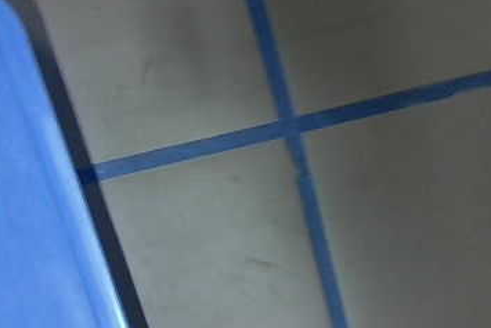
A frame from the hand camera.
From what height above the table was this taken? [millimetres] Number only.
348
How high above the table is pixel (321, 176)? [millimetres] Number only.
0
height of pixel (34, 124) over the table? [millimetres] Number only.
19
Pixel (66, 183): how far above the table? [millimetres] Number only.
17
